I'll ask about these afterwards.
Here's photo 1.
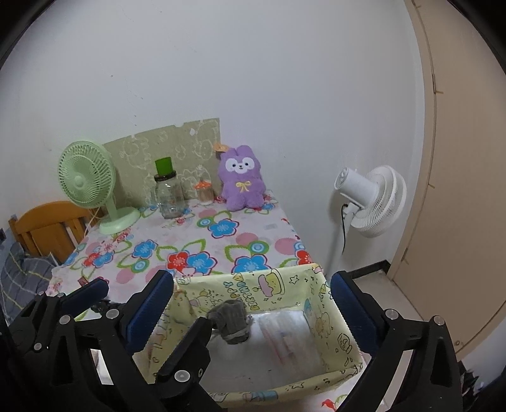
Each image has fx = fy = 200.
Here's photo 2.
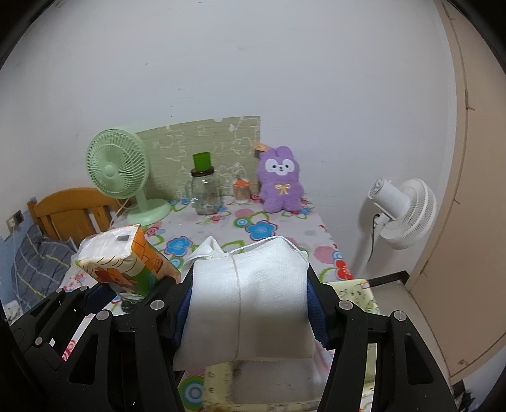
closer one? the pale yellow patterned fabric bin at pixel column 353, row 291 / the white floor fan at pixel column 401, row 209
The pale yellow patterned fabric bin.
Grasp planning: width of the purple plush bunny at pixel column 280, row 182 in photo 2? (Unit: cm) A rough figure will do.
12 cm.
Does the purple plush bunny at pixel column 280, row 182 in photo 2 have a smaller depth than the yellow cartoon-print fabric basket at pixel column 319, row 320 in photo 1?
No.
